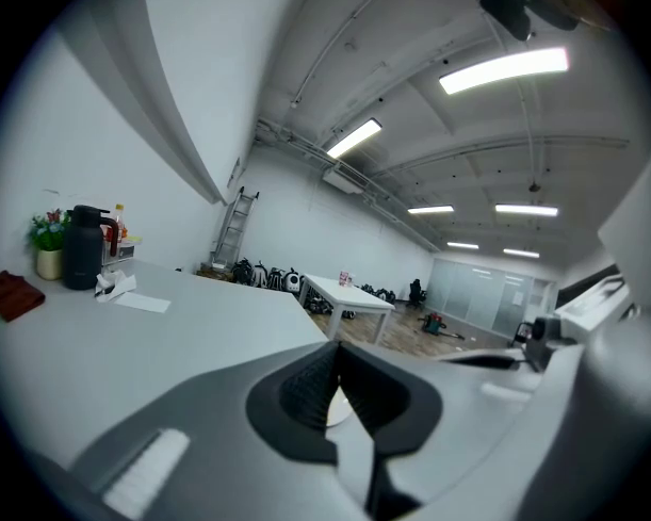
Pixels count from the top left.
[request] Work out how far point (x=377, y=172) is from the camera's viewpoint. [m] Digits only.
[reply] 3.504
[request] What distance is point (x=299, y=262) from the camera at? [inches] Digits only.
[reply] 148.8
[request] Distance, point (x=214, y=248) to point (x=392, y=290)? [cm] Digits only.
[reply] 533.2
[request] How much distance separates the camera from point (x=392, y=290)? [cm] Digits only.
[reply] 531.3
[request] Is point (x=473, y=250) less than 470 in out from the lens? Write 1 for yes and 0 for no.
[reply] 1
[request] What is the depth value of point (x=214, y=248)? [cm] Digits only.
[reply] 288.0
